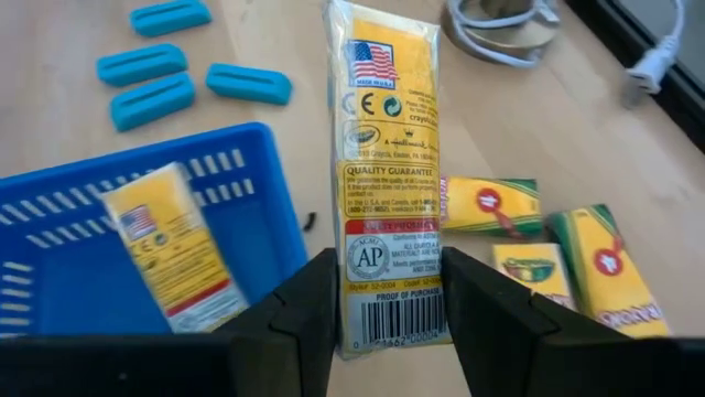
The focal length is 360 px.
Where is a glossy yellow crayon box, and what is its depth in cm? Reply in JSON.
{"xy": [152, 208], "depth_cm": 16.4}
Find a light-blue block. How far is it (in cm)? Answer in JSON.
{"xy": [162, 97], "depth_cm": 23.9}
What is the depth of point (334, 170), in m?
0.09
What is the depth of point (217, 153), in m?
0.18
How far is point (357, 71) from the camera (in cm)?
9.4
